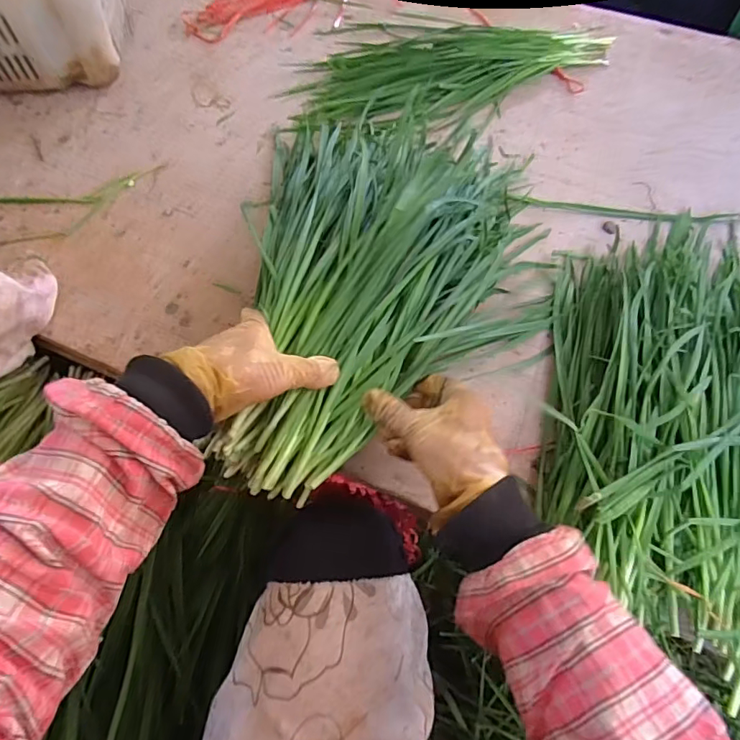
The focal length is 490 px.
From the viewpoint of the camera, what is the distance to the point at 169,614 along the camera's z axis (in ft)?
1.69

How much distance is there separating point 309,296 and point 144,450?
18.6 cm

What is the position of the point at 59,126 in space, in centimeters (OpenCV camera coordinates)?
(-40.2, -31.6, 63.9)

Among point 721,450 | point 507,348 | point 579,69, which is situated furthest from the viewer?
point 579,69

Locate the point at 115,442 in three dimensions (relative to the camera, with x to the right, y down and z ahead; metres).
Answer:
(-0.138, 0.039, 0.267)

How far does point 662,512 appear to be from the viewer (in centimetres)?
38.3

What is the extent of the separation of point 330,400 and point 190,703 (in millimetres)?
377

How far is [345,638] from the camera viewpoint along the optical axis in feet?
1.16

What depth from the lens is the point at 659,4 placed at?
1.01 metres

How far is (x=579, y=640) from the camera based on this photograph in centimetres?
26.2

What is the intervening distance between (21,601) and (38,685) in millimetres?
42

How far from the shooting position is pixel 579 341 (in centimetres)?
50.4

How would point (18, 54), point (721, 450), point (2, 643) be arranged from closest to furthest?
point (2, 643) < point (721, 450) < point (18, 54)

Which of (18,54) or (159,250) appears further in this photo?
(18,54)

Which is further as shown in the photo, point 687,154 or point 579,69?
point 579,69

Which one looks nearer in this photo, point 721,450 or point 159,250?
point 721,450

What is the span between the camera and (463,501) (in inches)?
11.95

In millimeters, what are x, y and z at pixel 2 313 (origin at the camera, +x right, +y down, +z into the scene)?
(-338, -52, 453)

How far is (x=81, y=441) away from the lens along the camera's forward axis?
0.26 m

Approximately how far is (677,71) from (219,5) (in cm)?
71.9

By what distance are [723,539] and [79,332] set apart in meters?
0.60

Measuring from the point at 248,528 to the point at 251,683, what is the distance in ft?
0.74

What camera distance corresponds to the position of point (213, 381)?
31.2 centimetres
